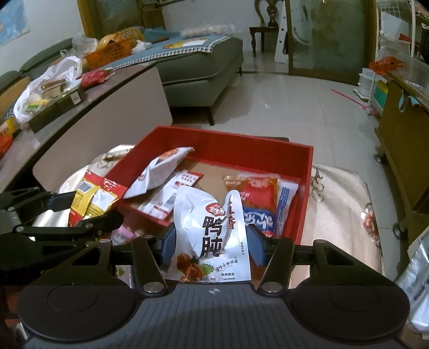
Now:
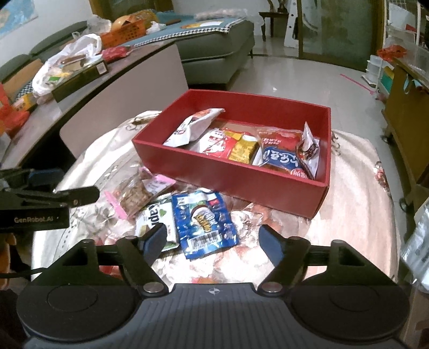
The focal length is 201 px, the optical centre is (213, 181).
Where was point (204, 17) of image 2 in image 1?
[190, 34]
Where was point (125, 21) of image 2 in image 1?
[110, 41]
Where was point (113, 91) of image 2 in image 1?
[86, 123]
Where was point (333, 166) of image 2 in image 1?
[313, 216]
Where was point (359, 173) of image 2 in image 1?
[344, 222]
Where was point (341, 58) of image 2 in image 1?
[332, 72]
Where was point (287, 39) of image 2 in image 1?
[277, 54]
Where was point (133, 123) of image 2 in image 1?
[104, 159]
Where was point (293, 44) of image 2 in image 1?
[284, 60]
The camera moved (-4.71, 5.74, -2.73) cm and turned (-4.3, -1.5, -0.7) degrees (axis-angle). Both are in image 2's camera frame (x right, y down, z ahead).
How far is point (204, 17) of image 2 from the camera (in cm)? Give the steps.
Same point in image 1: (190, 34)
Lens distortion: too large to triangulate
Depth ≈ 93.3 cm
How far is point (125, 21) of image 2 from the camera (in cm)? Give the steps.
Same point in image 1: (110, 41)
Lens distortion: too large to triangulate
Depth ≈ 81.8 cm
